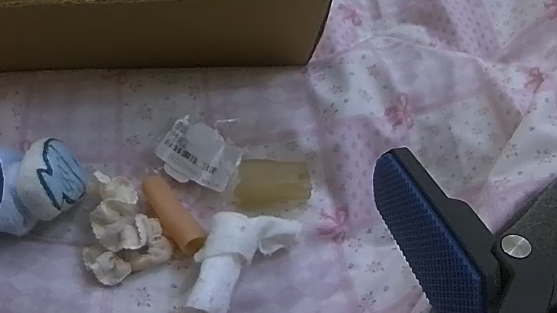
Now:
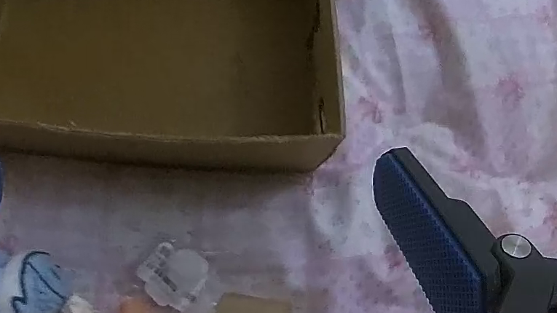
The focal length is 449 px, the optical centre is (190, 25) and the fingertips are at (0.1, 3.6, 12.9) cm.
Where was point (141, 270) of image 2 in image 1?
[159, 150]
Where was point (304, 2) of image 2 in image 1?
out of view
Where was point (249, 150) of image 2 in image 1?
[250, 9]
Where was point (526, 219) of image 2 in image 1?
[507, 84]
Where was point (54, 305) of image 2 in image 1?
[77, 187]
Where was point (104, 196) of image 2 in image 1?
[114, 93]
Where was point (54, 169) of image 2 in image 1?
[63, 77]
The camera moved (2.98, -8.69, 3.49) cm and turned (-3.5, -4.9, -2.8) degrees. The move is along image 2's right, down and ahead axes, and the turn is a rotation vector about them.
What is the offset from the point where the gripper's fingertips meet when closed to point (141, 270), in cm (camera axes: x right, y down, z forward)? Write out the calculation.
Same point in image 1: (159, 150)
Lens distortion: too large to triangulate
Depth by eye: about 24.1 cm
Right of the camera: about -3.0 cm
Down from the camera: about 14.9 cm
Offset = (right, down, depth) - fingertips = (-3.0, 14.9, 24.1) - (0.1, 3.6, 12.9) = (-3.1, 11.3, 11.2) cm
Between the fingers? no
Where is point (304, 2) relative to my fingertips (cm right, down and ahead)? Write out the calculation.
Same point in image 1: out of view, so can't triangulate
Depth by eye: about 34.6 cm
Right of the camera: about 9.0 cm
Down from the camera: about -1.8 cm
Offset = (right, down, depth) - fingertips = (9.0, -1.8, 34.6) - (0.1, 3.6, 12.9) = (8.9, -5.4, 21.7) cm
Between the fingers? no
